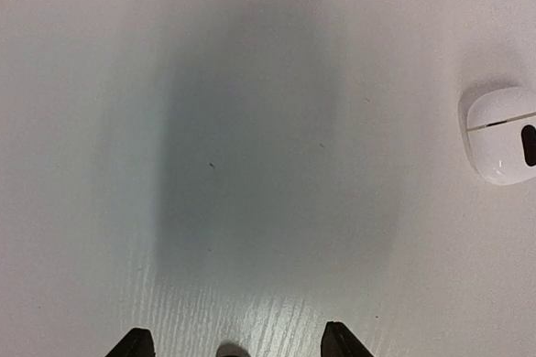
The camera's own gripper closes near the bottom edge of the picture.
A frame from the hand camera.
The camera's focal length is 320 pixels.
[request] relative position of the closed white case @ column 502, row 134 wrt fingertips in gripper coords
[reply] Right by 12.4 centimetres, then up by 6.1 centimetres, then forward by 4.5 centimetres.
